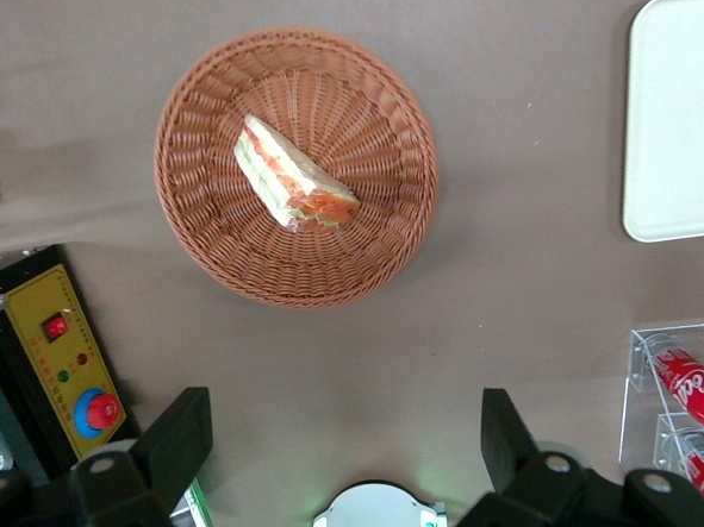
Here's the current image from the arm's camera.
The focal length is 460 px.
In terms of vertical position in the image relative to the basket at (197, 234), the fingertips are further down.
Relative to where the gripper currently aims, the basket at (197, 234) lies 192 millimeters left and 9 millimeters up.
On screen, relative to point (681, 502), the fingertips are higher.
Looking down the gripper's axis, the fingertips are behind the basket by 350 millimeters.
